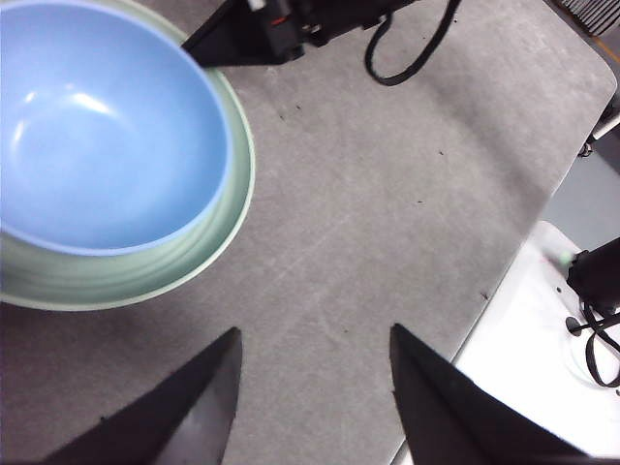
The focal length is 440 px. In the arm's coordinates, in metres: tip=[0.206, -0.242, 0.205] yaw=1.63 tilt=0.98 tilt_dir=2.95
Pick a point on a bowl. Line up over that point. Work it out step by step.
Bowl: at (98, 136)
Spot straight below the gripper: (215, 438)
Gap right in the image ≈ -0.102 m
Gap up in the image ≈ 0.159 m
Image right, in the arm's axes = (cos(yaw), sin(yaw)) = (cos(1.63), sin(1.63)) = (-0.059, 0.998)
Image up, in the arm's axes = (-sin(yaw), cos(yaw)) = (-0.998, -0.059)
Move = gap right × image right + gap up × image up = -0.102 × (-0.059, 0.998) + 0.159 × (-0.998, -0.059) = (-0.153, -0.111) m
Target = tip + move = (0.206, -0.242) + (-0.153, -0.111) = (0.053, -0.353) m
Distance to move = √((-0.153)² + (-0.111)²) = 0.189 m
Lined up before moving (within 0.02 m)? 0.189 ≥ 0.02, so no
